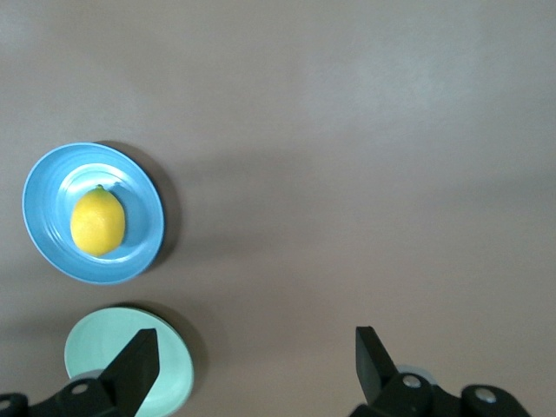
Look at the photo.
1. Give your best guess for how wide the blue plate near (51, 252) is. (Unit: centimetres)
20.0 centimetres
